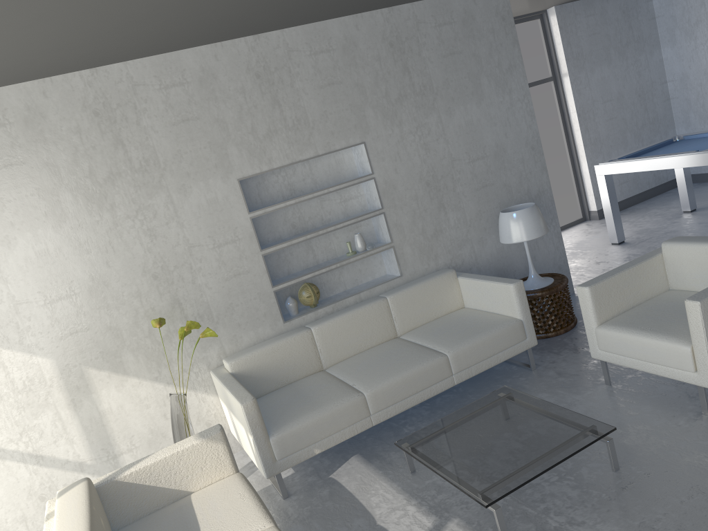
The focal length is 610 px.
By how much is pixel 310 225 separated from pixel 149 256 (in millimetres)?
1143

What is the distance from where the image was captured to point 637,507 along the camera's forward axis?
2.45 metres

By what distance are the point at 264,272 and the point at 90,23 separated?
1.79 m

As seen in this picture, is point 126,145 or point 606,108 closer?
point 126,145

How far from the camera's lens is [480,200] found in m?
4.64

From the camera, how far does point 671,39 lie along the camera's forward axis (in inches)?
292

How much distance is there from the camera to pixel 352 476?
10.8 ft

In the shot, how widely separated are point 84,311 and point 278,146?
155cm

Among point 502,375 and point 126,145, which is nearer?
point 126,145

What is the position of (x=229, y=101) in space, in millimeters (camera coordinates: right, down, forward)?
(-778, -1023, 3821)

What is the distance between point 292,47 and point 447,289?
6.32ft

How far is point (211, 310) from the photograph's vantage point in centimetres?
386

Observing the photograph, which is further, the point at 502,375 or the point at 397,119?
the point at 397,119

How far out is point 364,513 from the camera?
2942mm

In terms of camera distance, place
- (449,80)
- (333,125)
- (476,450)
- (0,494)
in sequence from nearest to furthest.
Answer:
(476,450)
(0,494)
(333,125)
(449,80)

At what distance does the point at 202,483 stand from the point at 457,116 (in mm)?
3058

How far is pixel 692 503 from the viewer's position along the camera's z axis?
239 centimetres

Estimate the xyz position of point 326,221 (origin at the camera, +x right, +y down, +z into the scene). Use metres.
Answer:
(-0.19, -0.31, 4.37)

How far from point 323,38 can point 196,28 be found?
1.03m

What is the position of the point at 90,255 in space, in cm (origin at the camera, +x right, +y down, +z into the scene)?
(-152, -6, 355)

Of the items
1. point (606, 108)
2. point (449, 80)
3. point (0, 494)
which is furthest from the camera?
point (606, 108)

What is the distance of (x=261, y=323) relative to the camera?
157 inches

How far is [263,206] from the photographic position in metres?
4.17
